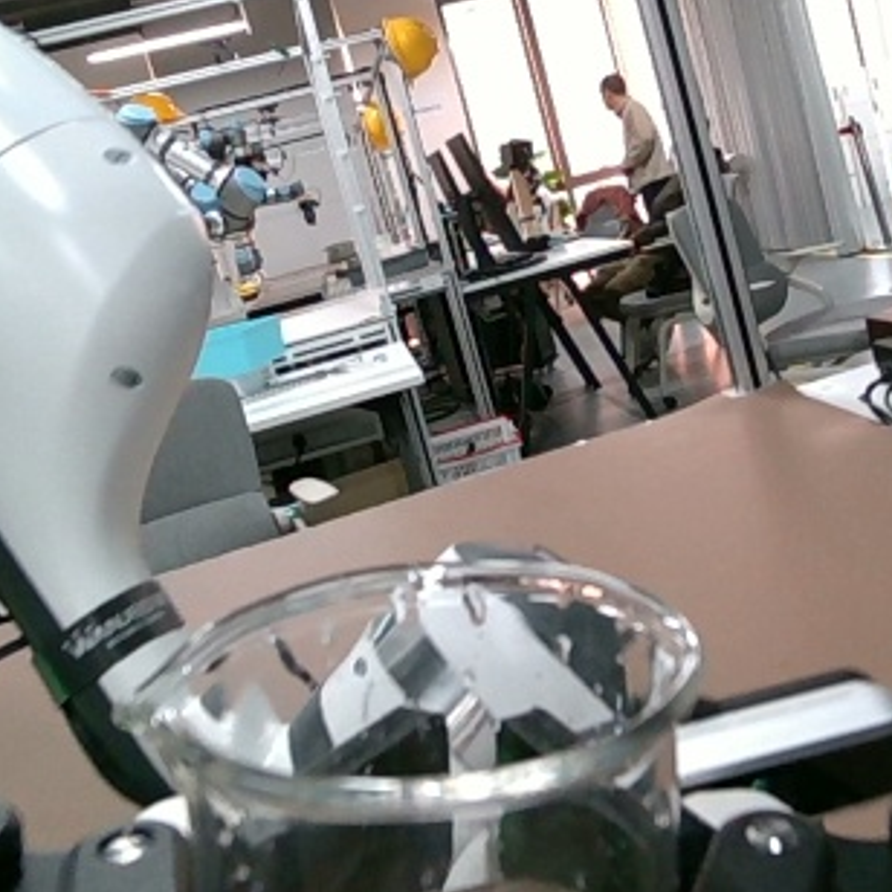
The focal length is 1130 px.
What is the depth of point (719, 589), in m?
0.844
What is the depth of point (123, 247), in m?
0.432
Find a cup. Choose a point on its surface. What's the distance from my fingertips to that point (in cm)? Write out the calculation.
Where the fingertips would meet: pixel (480, 728), depth ≈ 16.4 cm
Cup: pixel (493, 708), depth ≈ 13.0 cm
Forward = object depth - fingertip depth = 13.0 - 16.4 = -3.4 cm
Right of the fingertips ≈ 0.4 cm
Down from the fingertips ≈ -1.5 cm
Distance = sqrt(forward^2 + right^2 + down^2) = sqrt((-3.4)^2 + 0.4^2 + (-1.5)^2) = 3.7 cm
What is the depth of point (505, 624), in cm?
13.7
